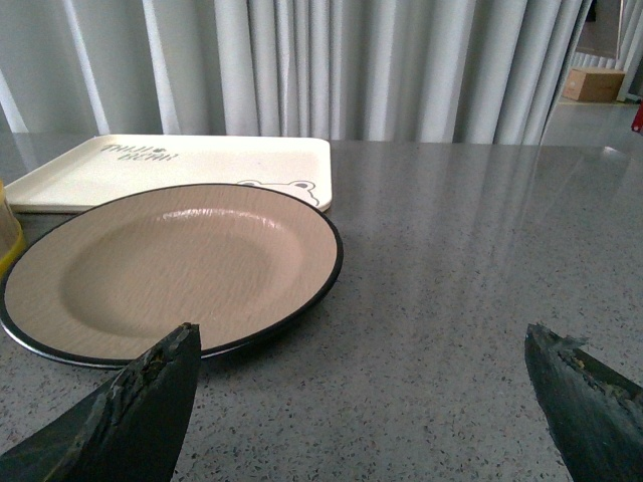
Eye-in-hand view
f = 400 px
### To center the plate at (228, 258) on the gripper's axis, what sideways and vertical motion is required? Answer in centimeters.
8.6 to the left / 10.5 down

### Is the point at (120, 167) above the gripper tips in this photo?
yes

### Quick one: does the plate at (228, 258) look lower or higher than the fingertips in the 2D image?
higher

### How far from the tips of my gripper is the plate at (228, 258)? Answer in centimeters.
24.6

